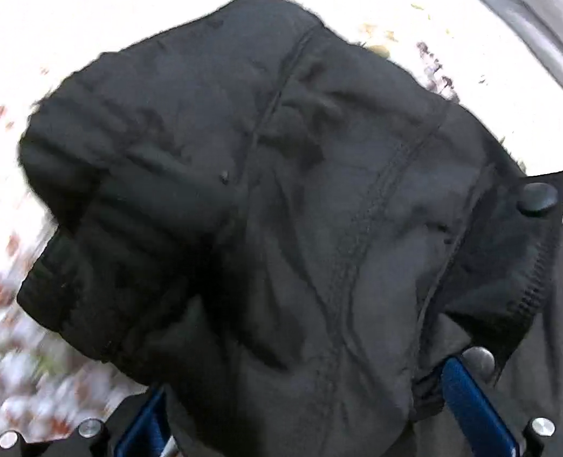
Farther one, the spot at 531,122 or the spot at 354,8?

the spot at 531,122

At what distance from the camera does the spot at 423,15 appear (mm)?

around 334 mm

Tell me the distance from the viewpoint to the spot at 450,83. I need it in mm.

around 270 mm

